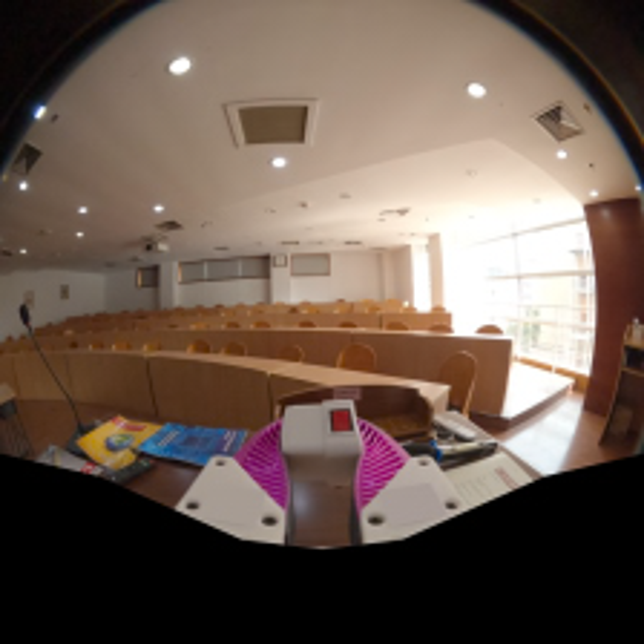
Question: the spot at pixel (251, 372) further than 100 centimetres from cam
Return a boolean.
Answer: true

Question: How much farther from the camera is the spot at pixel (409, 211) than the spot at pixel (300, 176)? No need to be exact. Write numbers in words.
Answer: one hundred eighteen centimetres

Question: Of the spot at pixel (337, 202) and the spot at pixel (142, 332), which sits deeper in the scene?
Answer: the spot at pixel (142, 332)

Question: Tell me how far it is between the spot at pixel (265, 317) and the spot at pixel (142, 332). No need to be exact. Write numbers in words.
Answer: two hundred forty-five centimetres

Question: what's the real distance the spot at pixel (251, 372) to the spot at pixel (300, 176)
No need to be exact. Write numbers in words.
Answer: one hundred eighty-two centimetres

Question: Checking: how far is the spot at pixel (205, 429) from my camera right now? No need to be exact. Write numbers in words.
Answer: sixty-five centimetres

